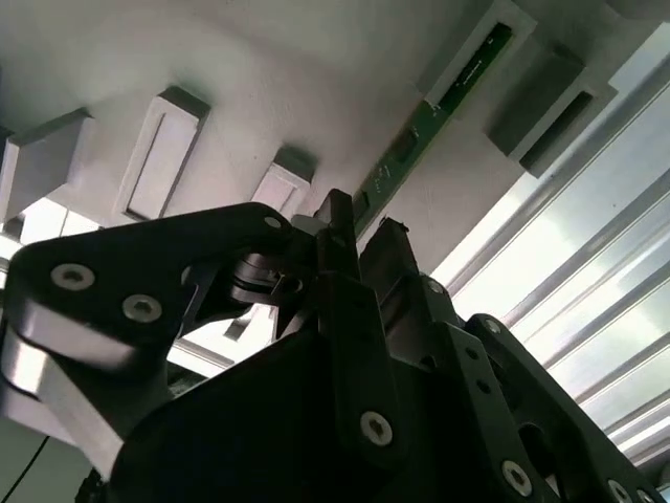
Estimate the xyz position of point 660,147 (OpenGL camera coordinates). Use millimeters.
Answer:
(134, 42, -169)

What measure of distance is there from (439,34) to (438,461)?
134 mm

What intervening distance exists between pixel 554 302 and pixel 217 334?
0.181 metres

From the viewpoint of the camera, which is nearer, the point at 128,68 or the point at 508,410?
the point at 508,410

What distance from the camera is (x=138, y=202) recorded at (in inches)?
6.74

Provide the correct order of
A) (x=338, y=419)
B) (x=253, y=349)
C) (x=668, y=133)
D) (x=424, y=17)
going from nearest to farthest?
(x=338, y=419)
(x=424, y=17)
(x=668, y=133)
(x=253, y=349)

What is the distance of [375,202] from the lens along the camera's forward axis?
0.505ft

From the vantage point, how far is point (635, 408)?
0.253 metres

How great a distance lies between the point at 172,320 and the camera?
72 mm

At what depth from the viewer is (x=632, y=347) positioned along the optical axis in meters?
0.226

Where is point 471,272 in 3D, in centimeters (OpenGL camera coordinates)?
(6.8, -1.2, -20.4)

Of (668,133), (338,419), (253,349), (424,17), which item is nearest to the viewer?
(338,419)

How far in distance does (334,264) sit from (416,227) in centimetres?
8.4

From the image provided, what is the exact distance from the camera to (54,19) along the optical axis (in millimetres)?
144

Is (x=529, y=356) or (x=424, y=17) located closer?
(x=529, y=356)

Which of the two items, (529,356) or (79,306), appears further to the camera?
(529,356)

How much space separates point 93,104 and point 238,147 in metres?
0.057

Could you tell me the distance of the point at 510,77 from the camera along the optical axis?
0.150m

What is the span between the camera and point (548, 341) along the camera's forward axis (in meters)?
0.226

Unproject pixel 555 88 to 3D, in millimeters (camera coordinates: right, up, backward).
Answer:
(74, 53, -137)

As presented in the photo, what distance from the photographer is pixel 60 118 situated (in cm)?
15.1

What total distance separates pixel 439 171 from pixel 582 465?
11.6 cm

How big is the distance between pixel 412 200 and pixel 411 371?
10.1 centimetres
